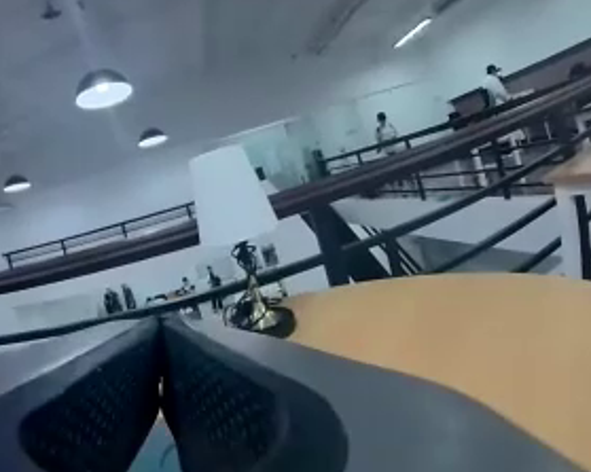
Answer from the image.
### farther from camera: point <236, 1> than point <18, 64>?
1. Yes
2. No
1. Yes

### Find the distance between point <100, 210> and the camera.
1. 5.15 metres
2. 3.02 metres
1. 5.15 metres

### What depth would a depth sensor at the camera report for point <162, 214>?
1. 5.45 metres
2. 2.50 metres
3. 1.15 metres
1. 5.45 metres

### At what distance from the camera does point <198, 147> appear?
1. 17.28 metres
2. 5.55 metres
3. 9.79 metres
2. 5.55 metres

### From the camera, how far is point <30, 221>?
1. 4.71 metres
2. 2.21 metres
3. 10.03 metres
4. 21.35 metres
1. 4.71 metres

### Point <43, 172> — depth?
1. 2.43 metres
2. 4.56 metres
2. 4.56 metres

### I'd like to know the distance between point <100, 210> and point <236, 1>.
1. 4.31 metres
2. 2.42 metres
1. 4.31 metres

